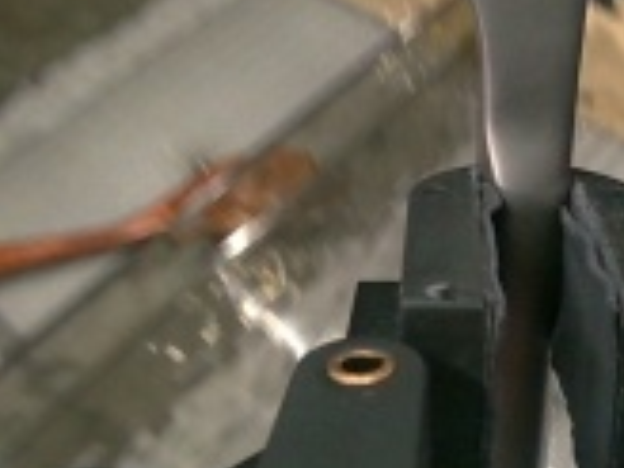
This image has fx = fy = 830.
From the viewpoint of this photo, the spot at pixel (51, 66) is 36.6 cm away.
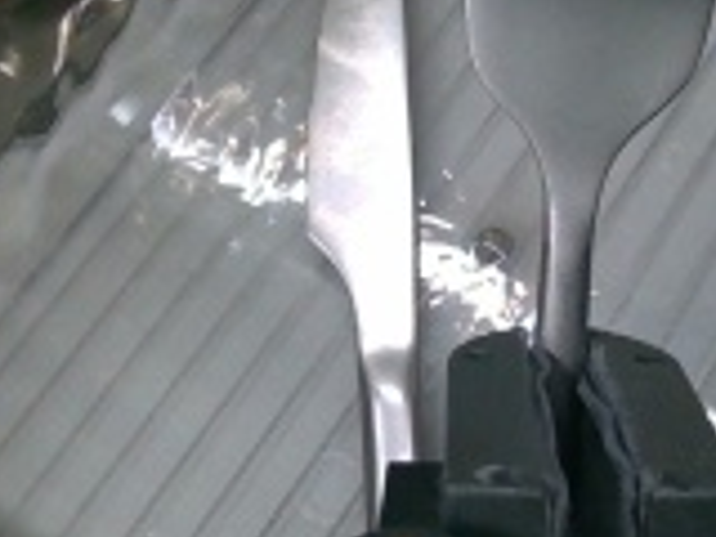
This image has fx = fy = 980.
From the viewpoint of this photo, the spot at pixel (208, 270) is 19.1 cm away.
